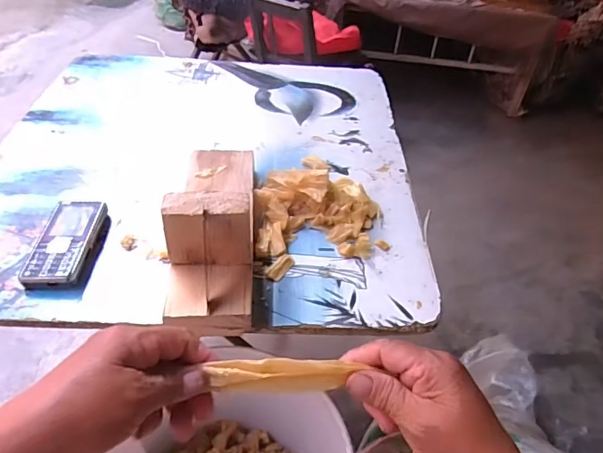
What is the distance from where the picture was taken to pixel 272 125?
2.431ft

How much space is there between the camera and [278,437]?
2.367 feet

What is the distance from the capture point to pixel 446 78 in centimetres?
200.2

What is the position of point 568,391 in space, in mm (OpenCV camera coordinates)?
(555, 341, 928)

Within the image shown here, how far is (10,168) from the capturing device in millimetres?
620

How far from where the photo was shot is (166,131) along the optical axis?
0.717m

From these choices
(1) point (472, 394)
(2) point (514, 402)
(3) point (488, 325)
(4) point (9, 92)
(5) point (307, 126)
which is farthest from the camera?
(4) point (9, 92)

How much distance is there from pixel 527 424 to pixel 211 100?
83.2 cm

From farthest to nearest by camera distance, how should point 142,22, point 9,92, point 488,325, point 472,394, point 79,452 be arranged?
point 142,22, point 9,92, point 488,325, point 472,394, point 79,452

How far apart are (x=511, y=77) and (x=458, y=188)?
1.719 ft

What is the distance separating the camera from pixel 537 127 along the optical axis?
172.8 centimetres

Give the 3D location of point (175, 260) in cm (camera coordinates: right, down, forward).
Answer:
(-12.9, 3.5, 46.8)

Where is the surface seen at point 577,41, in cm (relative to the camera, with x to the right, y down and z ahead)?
(95.1, -63.3, 153.7)

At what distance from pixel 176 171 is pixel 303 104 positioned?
25.9cm

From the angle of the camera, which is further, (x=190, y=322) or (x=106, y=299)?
(x=106, y=299)

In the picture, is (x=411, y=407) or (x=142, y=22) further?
(x=142, y=22)

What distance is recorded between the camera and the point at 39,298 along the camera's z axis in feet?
1.585

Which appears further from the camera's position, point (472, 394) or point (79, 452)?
point (472, 394)

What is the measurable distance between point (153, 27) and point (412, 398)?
93.82 inches

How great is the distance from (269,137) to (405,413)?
51.0 cm

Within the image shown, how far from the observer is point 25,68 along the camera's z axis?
1.928 metres

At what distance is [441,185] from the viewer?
170.5 centimetres

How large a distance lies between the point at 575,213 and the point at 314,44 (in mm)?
999
